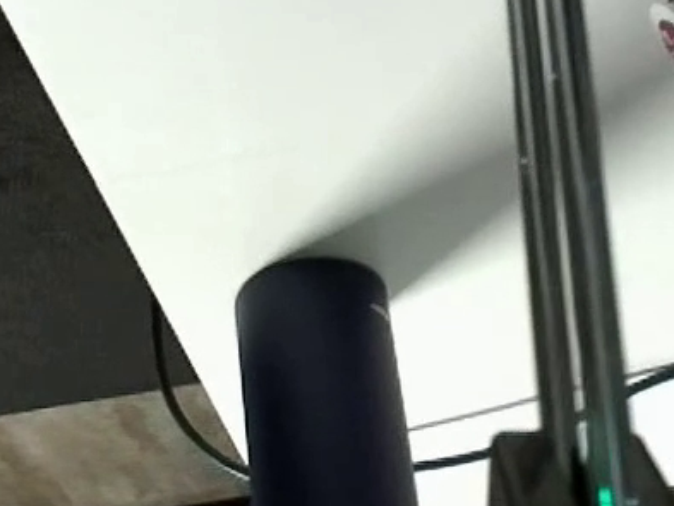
In this photo, of the spot at pixel <59, 208> and the spot at pixel <647, 19>, the one closer to the camera is the spot at pixel <647, 19>.
Along the camera's viewing axis, the spot at pixel <499, 463> is 159 millimeters out.
A straight line from the spot at pixel <499, 463> to the spot at pixel <647, 19> would be 459 millimeters long.
The camera is separated from the spot at pixel <175, 33> by 564 millimeters.
Measured from the camera, the spot at pixel <177, 156> is 633 millimeters away.
